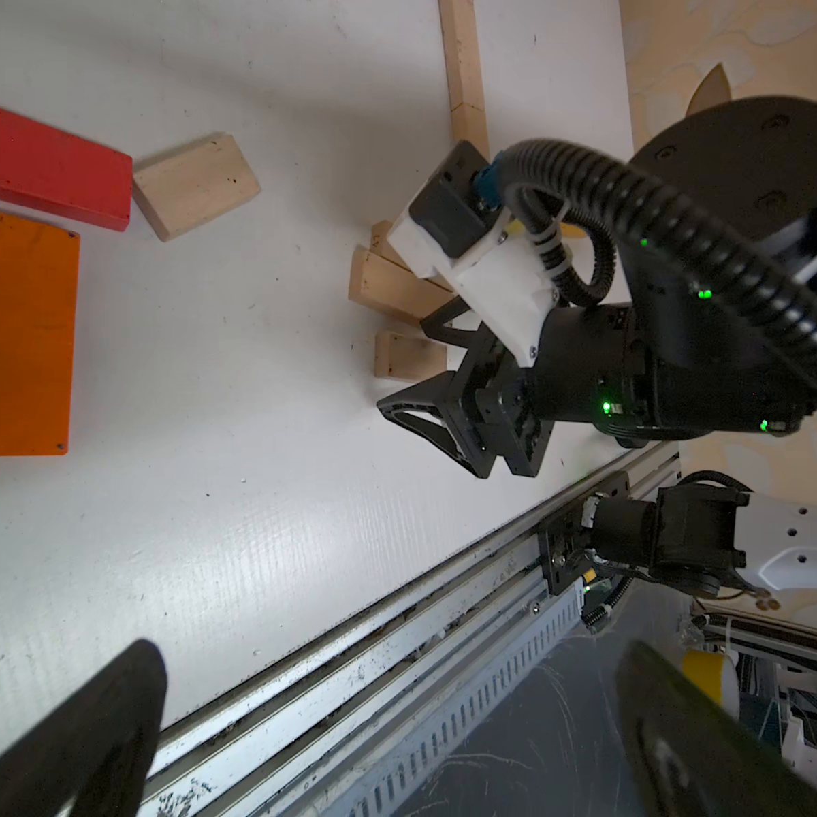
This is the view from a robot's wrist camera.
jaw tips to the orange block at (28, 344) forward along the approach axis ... 4.3 inches
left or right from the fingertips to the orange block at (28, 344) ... left
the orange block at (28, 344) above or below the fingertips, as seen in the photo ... above
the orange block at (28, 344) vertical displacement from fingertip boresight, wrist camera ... up 1.1 inches
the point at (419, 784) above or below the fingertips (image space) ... below
